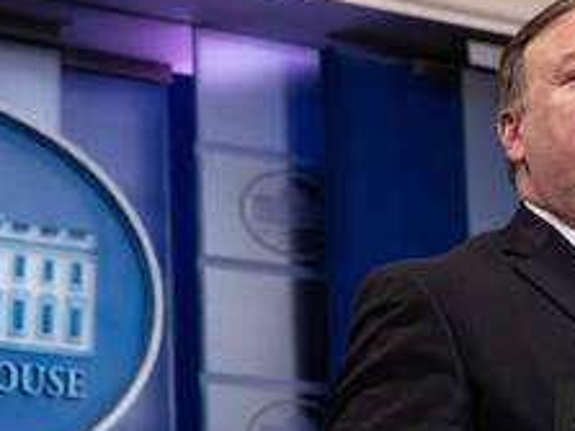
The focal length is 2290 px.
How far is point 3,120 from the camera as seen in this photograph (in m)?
4.59

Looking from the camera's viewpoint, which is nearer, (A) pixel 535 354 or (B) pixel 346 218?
(A) pixel 535 354

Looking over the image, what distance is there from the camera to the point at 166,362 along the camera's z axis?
4783 mm

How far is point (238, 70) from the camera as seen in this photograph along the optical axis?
495 centimetres

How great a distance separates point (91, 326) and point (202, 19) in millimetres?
716

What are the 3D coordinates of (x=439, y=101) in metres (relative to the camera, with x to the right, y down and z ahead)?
(0.34, -0.25, 5.06)

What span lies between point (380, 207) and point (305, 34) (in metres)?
0.41

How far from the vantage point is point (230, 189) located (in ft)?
15.9

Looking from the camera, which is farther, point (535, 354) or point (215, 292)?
point (215, 292)

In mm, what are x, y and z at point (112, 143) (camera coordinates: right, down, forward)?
(-370, -152, 4878)

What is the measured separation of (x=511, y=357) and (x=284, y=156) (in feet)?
10.1

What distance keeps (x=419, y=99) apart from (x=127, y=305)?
2.80ft

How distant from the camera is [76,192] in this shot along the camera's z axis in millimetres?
4651

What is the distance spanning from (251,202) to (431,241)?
0.40m

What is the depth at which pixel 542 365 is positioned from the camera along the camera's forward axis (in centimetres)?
187

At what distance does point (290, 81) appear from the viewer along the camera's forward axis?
198 inches

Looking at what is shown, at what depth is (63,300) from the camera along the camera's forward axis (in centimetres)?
458

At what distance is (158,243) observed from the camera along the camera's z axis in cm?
485

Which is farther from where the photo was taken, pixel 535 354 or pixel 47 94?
pixel 47 94

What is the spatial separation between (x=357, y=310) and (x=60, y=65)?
287 cm

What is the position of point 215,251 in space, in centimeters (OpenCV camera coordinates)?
(-15, 8, 478)
